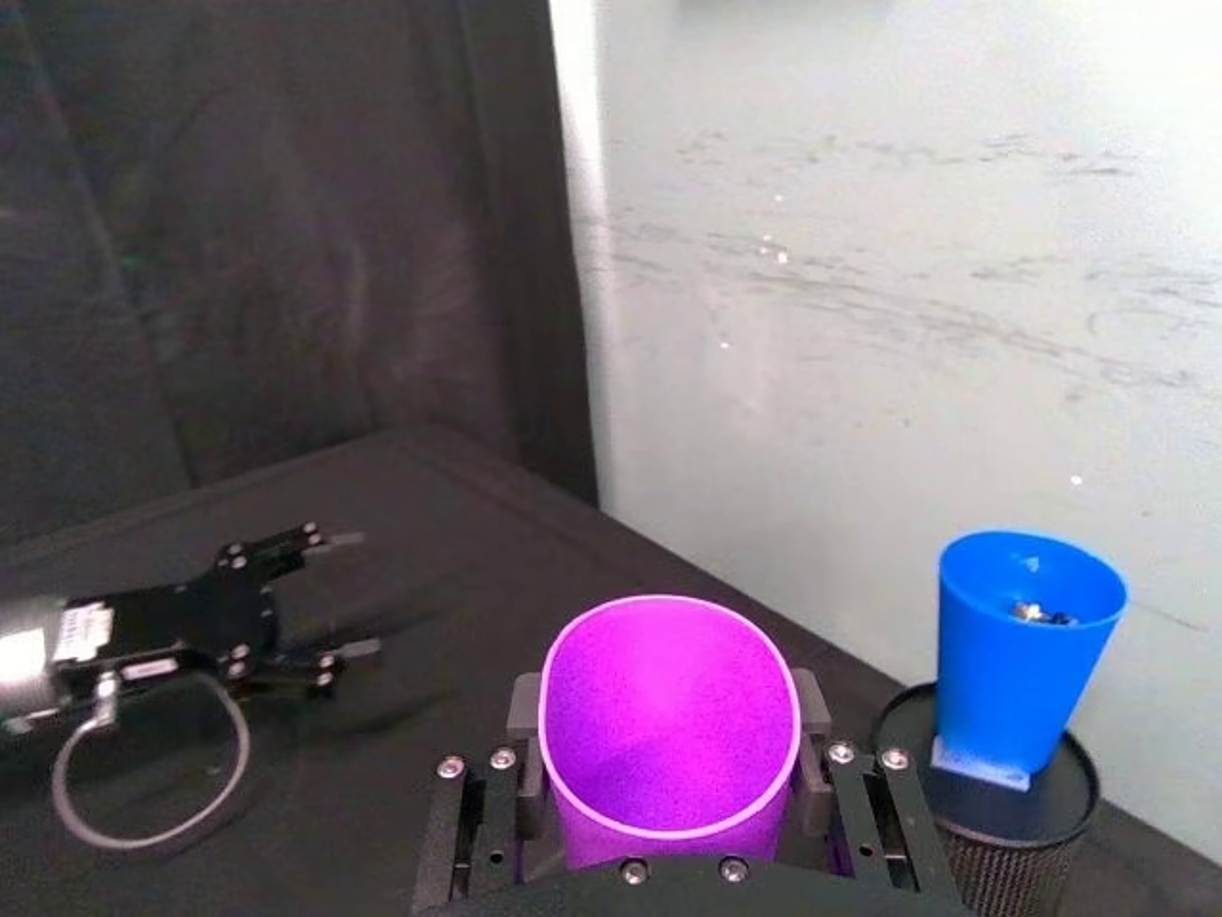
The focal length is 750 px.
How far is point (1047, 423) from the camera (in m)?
0.604
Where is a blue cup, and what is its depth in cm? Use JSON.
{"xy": [1012, 673], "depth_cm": 26.4}
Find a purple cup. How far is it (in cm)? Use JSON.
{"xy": [669, 702], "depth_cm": 16.7}
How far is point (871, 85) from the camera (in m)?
0.635
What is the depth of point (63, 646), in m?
0.362
